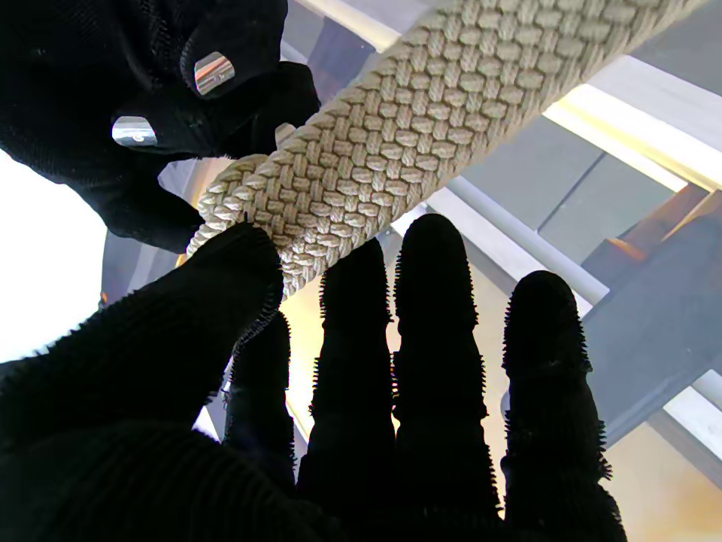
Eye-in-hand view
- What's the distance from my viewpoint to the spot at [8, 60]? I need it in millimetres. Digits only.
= 138
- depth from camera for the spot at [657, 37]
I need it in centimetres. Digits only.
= 34.2
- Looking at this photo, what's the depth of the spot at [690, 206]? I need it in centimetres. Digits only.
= 31.7
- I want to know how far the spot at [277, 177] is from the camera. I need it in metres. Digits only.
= 0.102
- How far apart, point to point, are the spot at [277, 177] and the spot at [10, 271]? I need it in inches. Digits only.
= 53.9
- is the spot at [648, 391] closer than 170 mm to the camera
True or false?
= false
